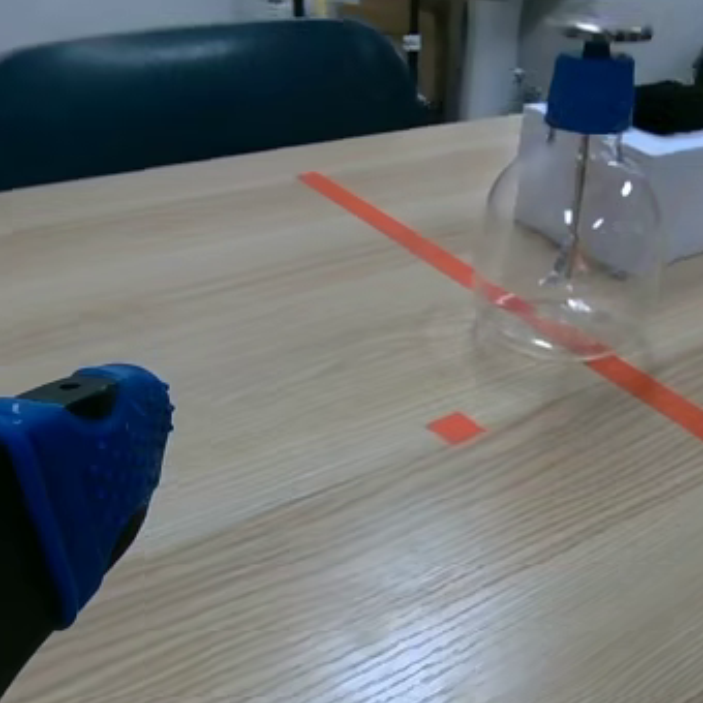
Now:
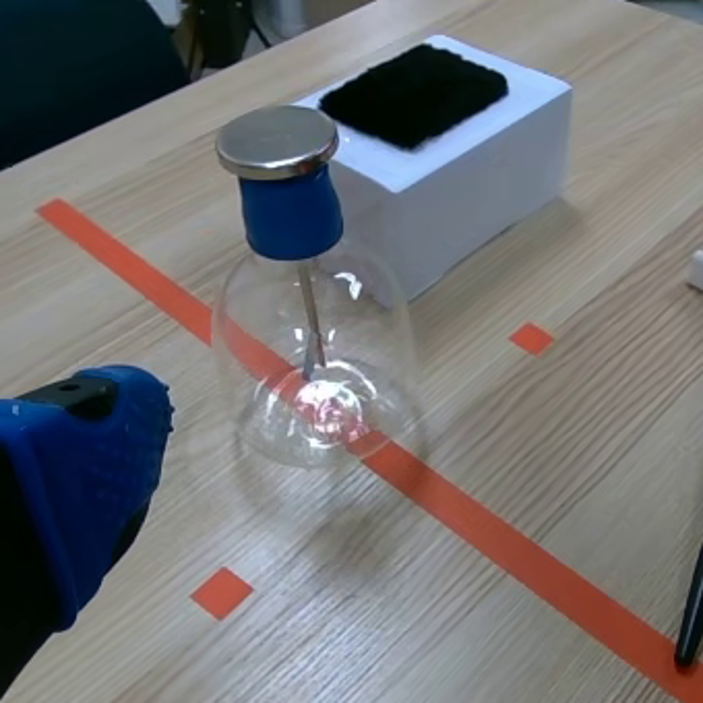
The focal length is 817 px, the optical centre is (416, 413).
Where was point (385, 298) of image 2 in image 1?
[649, 204]
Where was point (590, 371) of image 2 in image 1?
out of view
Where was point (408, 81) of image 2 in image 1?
[659, 98]
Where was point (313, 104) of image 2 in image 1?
hidden
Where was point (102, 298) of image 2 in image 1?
[352, 232]
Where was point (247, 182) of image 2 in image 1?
[568, 53]
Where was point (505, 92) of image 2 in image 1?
out of view
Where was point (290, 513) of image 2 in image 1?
[522, 388]
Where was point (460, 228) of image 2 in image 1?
[689, 223]
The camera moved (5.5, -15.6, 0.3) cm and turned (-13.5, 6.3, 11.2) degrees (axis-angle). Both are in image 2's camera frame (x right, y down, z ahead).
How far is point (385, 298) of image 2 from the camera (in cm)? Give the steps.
In image 1: (649, 204)
Lens distortion: small
Without the rotation = (649, 204) rotated by (13.5, -6.3, -11.2) degrees = (505, -47)
Disparity in y = -47 - 298 = -345 px
Pixels from centre = -47 - 413 = -460 px
Depth = (focal length * move down - pixels from centre * move ahead) / disparity = (817 * (-15.6) - (-460) * 0.3) / (-345) = (-12745.2 - (-138)) / (-345) = -12607.2 / (-345) = 36.5 cm
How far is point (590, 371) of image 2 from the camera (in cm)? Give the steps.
In image 1: out of view, so can't triangulate
Estimated depth ≈ 43.9 cm
